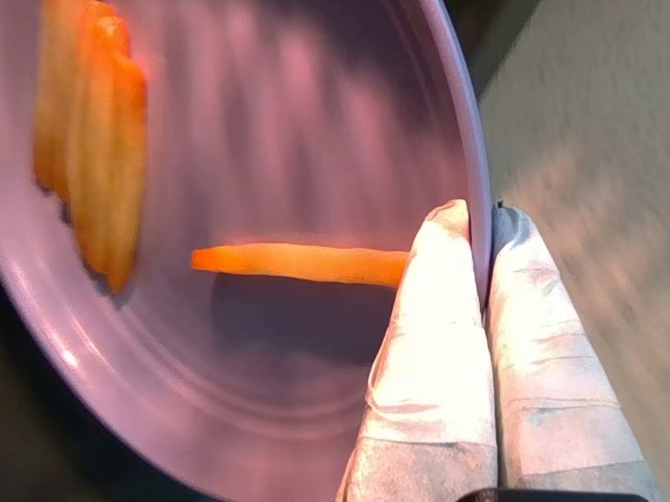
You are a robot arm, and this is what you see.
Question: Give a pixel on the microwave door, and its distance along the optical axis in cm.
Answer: The camera can't see the microwave door from here.

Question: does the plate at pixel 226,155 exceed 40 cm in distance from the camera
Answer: no

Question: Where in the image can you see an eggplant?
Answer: I don't see the eggplant anywhere in the frame.

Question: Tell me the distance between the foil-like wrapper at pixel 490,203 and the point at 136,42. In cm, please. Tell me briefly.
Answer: This photo doesn't show any foil-like wrapper.

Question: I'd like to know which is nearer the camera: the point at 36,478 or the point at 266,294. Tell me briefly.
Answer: The point at 266,294, I think.

